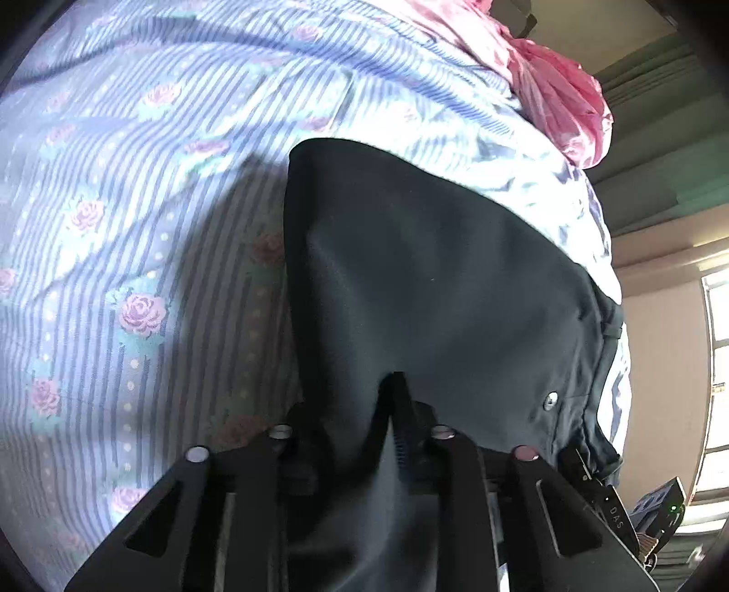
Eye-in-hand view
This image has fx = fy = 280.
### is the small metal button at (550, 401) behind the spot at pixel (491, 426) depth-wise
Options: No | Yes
Yes

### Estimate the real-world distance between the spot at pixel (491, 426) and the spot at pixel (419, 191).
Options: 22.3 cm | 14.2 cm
14.2 cm

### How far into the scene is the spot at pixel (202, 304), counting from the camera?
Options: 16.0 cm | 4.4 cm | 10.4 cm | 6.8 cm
10.4 cm

